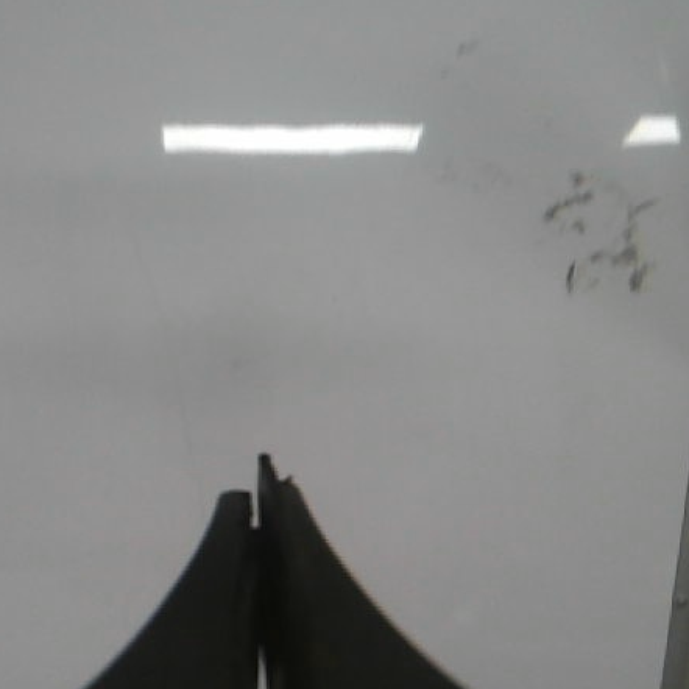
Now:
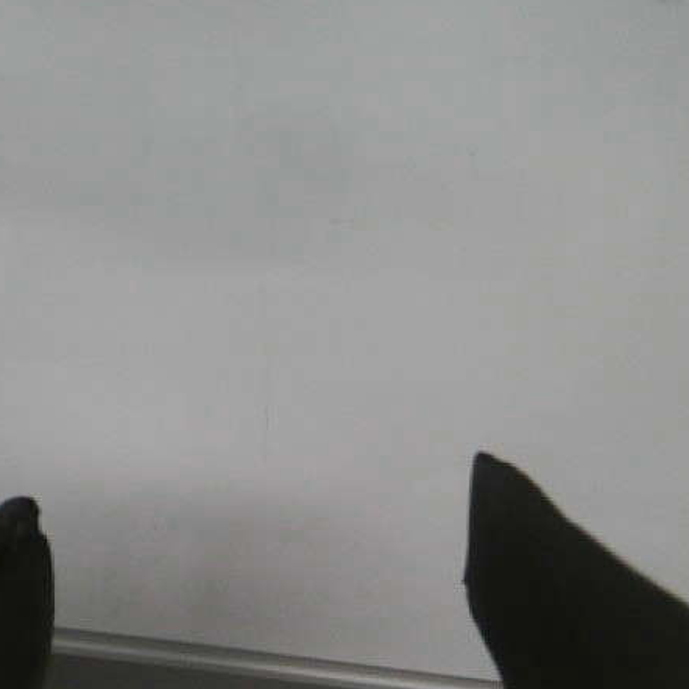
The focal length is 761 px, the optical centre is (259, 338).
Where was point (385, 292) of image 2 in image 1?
[301, 408]
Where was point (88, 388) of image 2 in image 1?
[58, 534]
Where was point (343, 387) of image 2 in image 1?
hidden
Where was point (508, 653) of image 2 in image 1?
on the gripper
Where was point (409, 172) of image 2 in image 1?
[300, 308]
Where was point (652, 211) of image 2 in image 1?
[497, 314]
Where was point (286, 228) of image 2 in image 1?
[210, 365]
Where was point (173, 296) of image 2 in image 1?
[125, 437]
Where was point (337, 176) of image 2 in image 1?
[245, 319]
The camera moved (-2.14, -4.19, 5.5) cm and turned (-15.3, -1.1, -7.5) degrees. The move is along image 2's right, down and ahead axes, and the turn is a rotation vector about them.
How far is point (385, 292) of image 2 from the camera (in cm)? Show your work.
Match in image 1: (301, 408)
Lens distortion: small
Without the rotation = (301, 408) rotated by (15.3, 1.1, 7.5) degrees = (320, 210)
Parallax in y = 210 - 292 = -82 px
Pixels from centre = 210 - 338 = -128 px
Depth = (focal length * move down - pixels from centre * move ahead) / parallax = (761 * (-4.19) - (-128) * 5.5) / (-82) = (-3188.59 - (-704)) / (-82) = -2484.59 / (-82) = 30.3 cm
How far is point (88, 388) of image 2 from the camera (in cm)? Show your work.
Match in image 1: (58, 534)
Lens distortion: small
Without the rotation = (58, 534) rotated by (15.3, 1.1, 7.5) degrees = (69, 301)
Parallax in y = 301 - 388 = -87 px
Pixels from centre = 301 - 338 = -37 px
Depth = (focal length * move down - pixels from centre * move ahead) / parallax = (761 * (-4.19) - (-37) * 5.5) / (-87) = (-3188.59 - (-203.5)) / (-87) = -2985.09 / (-87) = 34.3 cm
